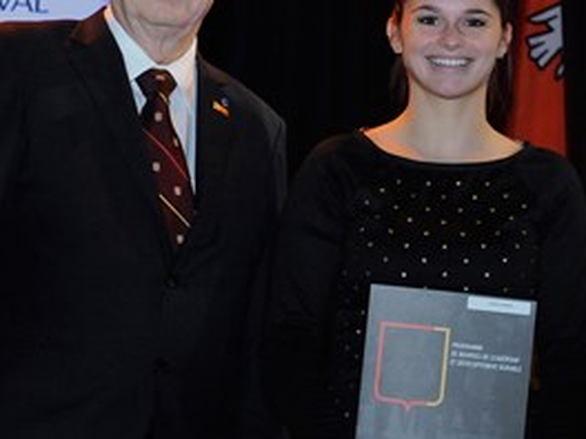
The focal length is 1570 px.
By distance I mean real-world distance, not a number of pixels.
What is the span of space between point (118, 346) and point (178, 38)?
65 cm

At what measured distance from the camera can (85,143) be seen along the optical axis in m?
2.93

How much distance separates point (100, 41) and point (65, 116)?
7.9 inches

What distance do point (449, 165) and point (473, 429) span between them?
0.52m

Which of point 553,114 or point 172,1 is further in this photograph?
point 553,114

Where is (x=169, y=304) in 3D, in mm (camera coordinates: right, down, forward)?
(-226, 157, 2927)

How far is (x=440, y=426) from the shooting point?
9.68 ft

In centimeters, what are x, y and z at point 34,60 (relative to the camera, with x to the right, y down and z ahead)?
(-47, -29, 294)

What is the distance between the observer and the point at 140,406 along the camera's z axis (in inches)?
115

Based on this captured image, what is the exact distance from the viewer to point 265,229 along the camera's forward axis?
3.16m

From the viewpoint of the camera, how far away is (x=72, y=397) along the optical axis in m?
2.87

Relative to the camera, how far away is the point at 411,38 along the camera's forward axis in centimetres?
315

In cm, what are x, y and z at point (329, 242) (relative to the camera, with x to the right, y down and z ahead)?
(7, 5, 306)

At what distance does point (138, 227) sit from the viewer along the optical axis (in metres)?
2.92

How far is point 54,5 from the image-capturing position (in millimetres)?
5042

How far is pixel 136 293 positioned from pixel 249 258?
0.95ft

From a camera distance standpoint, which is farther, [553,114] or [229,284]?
[553,114]

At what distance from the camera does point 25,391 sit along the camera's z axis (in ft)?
9.42

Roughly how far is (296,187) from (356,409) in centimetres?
46

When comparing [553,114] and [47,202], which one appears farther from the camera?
[553,114]

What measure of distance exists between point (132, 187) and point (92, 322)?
26cm
